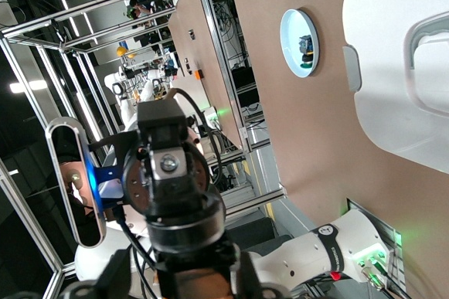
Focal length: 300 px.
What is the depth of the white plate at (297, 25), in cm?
77.6
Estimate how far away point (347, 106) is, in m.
0.708
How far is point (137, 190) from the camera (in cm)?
24.3
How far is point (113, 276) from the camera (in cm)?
12.9
